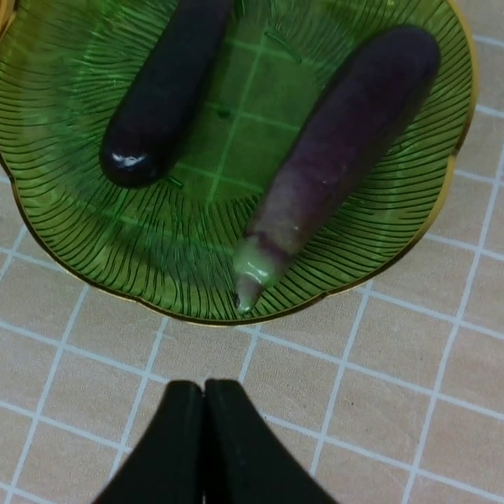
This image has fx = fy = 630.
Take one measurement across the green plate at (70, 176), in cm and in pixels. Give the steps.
Real span: about 23.4 cm
Edge pixels: (1, 162), (453, 162)
Span in pixels = 453 - 1 = 452 px
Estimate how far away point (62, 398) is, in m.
0.35
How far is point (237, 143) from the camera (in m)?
0.37
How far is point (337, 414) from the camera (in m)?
0.34
